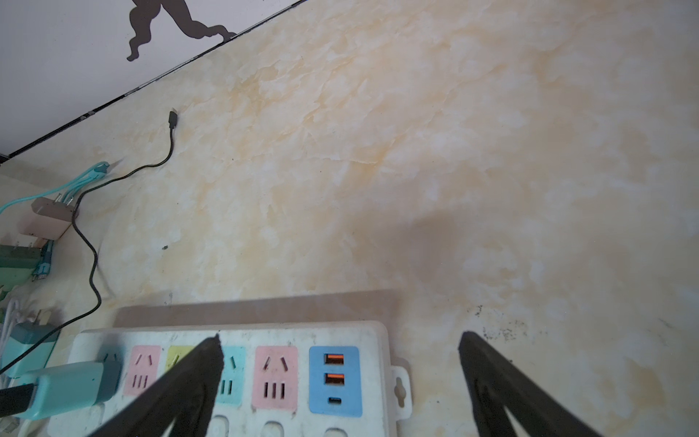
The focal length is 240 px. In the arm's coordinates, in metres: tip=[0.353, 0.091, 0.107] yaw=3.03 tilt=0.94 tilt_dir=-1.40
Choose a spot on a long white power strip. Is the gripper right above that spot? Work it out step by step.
Long white power strip: pixel (309, 378)
Where the gripper would land: (374, 338)
Error right in the picture ≈ -0.044 m
Error up in the picture ≈ -0.022 m
Picture right, in the arm's axes = (cos(yaw), sin(yaw)) = (cos(3.03), sin(3.03)) = (-0.994, 0.111)
Picture up, in the arm's axes = (-sin(yaw), cos(yaw)) = (-0.111, -0.994)
Move = error right * picture right + error up * picture up = -0.044 * (-0.994, 0.111) + (-0.022) * (-0.111, -0.994) = (0.046, 0.017) m
Goal = tip + move = (0.353, 0.091) + (0.046, 0.017) = (0.399, 0.108) m
Distance to move = sqrt(0.046^2 + 0.017^2) = 0.049 m
Lined up (within 0.02 m)? 0.049 >= 0.02, so no
